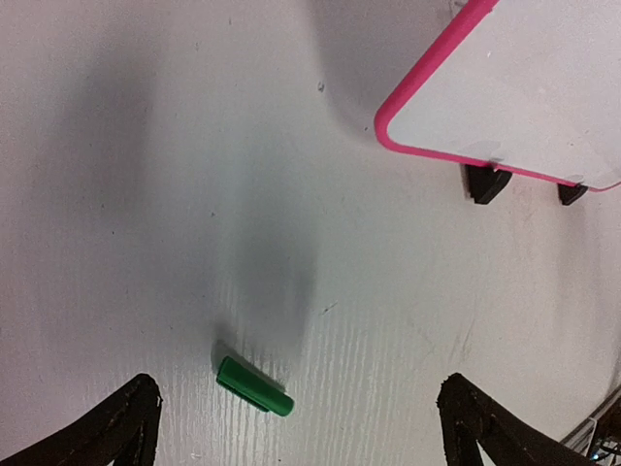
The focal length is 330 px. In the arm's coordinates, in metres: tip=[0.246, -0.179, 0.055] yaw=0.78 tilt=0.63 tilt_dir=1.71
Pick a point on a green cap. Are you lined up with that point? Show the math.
Green cap: pixel (238, 379)
Spot straight below the gripper: (250, 340)
Gap right in the image ≈ -0.009 m
Gap up in the image ≈ -0.016 m
Image right, in the arm's axes = (cos(yaw), sin(yaw)) = (cos(0.78), sin(0.78)) = (0.711, 0.703)
Image up, in the arm's axes = (-sin(yaw), cos(yaw)) = (-0.703, 0.711)
Move = gap right × image right + gap up × image up = -0.009 × (0.711, 0.703) + (-0.016) × (-0.703, 0.711) = (0.005, -0.018) m
Goal = tip + move = (0.246, -0.179) + (0.005, -0.018) = (0.251, -0.197) m
Length of the move = √(0.005² + (-0.018)²) = 0.019 m
Lined up (within 0.02 m)? 0.019 < 0.02, so yes
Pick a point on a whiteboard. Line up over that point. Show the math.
Whiteboard: pixel (514, 91)
Spot straight below the gripper: (250, 340)
Gap right in the image ≈ 0.098 m
Gap up in the image ≈ 0.115 m
Image right, in the arm's axes = (cos(yaw), sin(yaw)) = (cos(0.78), sin(0.78)) = (0.711, 0.703)
Image up, in the arm's axes = (-sin(yaw), cos(yaw)) = (-0.703, 0.711)
Move = gap right × image right + gap up × image up = 0.098 × (0.711, 0.703) + 0.115 × (-0.703, 0.711) = (-0.011, 0.151) m
Goal = tip + move = (0.246, -0.179) + (-0.011, 0.151) = (0.235, -0.028) m
Length of the move = √((-0.011)² + 0.151²) = 0.151 m
Lined up to begin with (within 0.02 m)? 0.151 ≥ 0.02, so no
